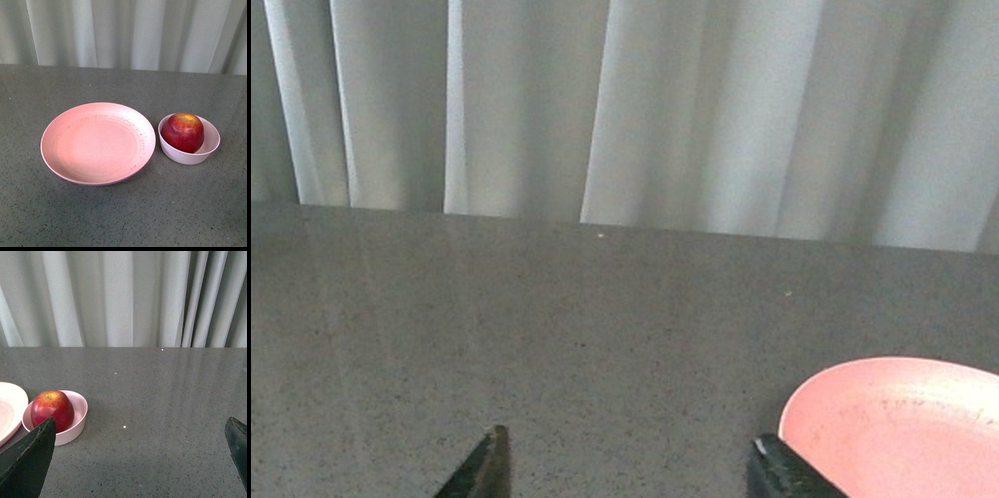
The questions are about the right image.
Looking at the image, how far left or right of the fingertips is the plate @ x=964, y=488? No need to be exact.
9 in to the right, approximately.
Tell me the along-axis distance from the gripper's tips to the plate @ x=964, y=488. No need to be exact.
It's 9 in.
